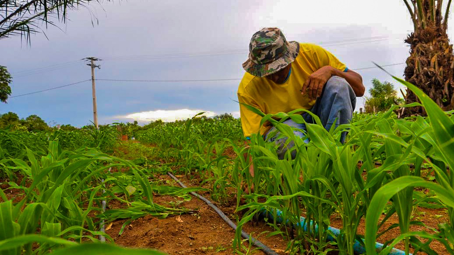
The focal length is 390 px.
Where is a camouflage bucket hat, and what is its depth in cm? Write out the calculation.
Pixel: (269, 52)
Edge pixels: (244, 68), (296, 41)
Size in pixels = sqrt((296 - 244)**2 + (68 - 41)**2) = 59 px
Actual size ~ 33.3 cm
Distance from the camera = focal length * actual size / size in pixels = 390 * 33.3 / 59 = 220.1 cm
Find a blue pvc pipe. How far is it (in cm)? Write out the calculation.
Pixel: (333, 230)
Edge pixels: (262, 211), (406, 254)
Size in pixels = sqrt((406 - 262)**2 + (254 - 211)**2) = 150 px
Actual size ~ 55.4 cm
Distance from the camera = focal length * actual size / size in pixels = 390 * 55.4 / 150 = 144.0 cm
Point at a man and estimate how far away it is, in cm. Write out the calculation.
Pixel: (294, 85)
Edge pixels: (244, 77), (362, 95)
Size in pixels = sqrt((362 - 244)**2 + (95 - 77)**2) = 119 px
Actual size ~ 73.1 cm
Distance from the camera = focal length * actual size / size in pixels = 390 * 73.1 / 119 = 239.6 cm
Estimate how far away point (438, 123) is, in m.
0.88
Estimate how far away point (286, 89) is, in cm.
243.8
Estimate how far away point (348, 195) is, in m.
1.20
